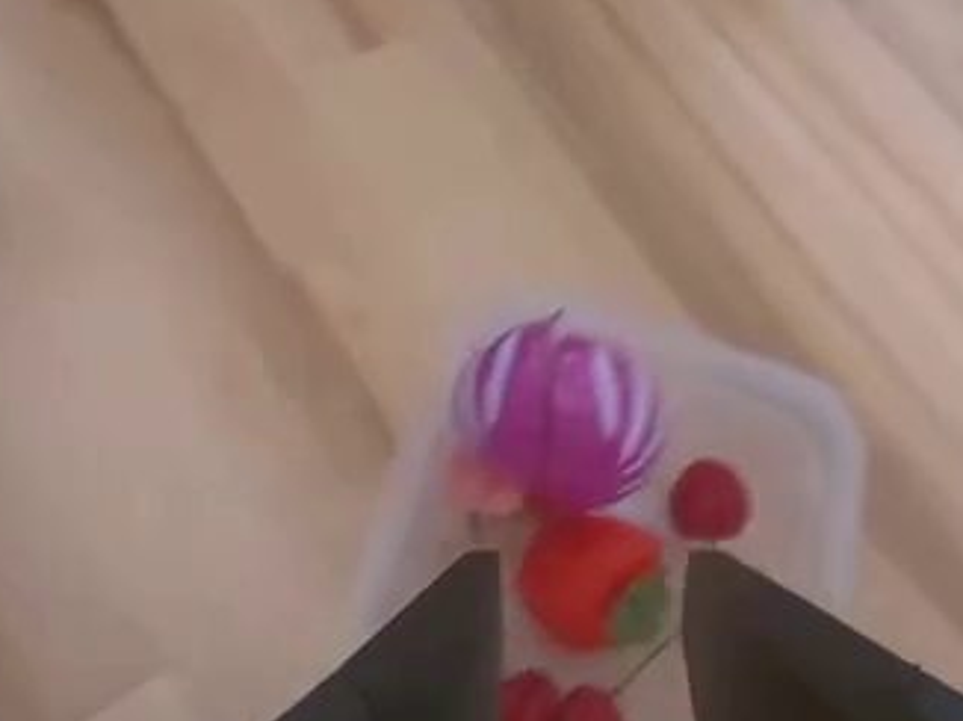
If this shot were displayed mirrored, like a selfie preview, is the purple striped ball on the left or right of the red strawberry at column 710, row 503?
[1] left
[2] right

[2] right

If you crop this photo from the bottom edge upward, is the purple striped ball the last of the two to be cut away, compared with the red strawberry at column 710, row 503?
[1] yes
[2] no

[1] yes

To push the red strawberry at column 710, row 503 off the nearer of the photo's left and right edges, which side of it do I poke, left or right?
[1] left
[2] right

[1] left

